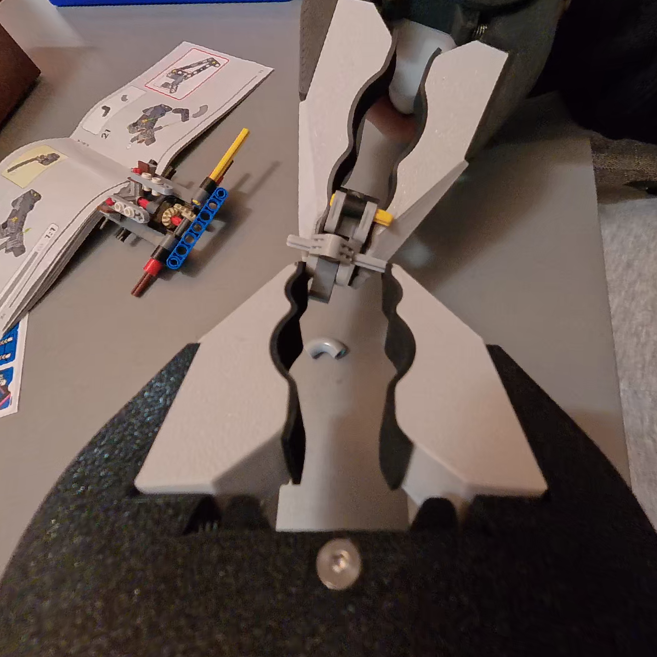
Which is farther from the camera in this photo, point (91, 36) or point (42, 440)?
point (91, 36)

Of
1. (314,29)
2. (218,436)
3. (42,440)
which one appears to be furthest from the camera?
(42,440)

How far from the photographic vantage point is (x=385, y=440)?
8.1 centimetres

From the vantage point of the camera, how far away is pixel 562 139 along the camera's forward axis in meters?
0.218

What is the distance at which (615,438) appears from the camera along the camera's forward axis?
15.5cm

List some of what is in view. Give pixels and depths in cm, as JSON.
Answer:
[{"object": "partly built chassis", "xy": [173, 212], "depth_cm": 22.6}, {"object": "grey table", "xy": [498, 298], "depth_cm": 18.8}, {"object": "open instruction booklet", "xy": [59, 174], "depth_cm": 25.2}, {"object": "light grey connector", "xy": [331, 245], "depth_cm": 13.1}]

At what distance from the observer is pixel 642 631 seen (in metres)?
0.048

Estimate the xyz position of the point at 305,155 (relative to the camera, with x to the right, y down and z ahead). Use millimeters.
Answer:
(-8, -68, 142)

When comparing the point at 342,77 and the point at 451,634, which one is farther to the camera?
the point at 342,77

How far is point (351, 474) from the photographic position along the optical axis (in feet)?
0.551

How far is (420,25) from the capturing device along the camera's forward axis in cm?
14.4

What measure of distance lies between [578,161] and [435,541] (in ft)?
0.804

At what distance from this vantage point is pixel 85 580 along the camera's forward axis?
0.181 ft

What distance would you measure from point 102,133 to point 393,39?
250mm

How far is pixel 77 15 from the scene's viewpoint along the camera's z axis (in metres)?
0.370

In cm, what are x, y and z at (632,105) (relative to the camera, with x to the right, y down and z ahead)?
(17.2, -12.6, 19.5)

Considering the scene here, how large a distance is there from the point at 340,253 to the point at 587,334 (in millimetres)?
130

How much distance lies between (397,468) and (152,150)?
28.0cm
